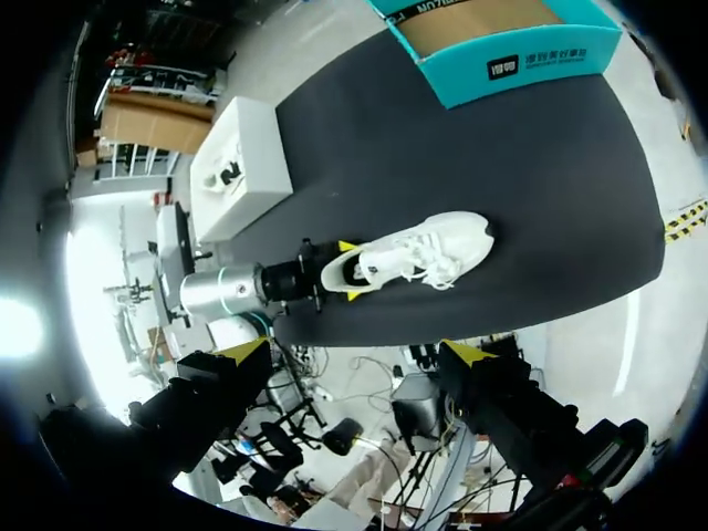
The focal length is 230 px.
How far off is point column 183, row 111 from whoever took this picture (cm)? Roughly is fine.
200 centimetres.
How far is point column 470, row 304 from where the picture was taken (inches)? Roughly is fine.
15 inches.
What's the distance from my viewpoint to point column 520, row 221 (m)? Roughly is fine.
0.31 metres.
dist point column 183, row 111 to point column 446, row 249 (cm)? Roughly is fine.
357 centimetres.
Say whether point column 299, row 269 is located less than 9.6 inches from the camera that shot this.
No.
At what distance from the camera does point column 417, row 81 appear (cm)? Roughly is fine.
35 centimetres.
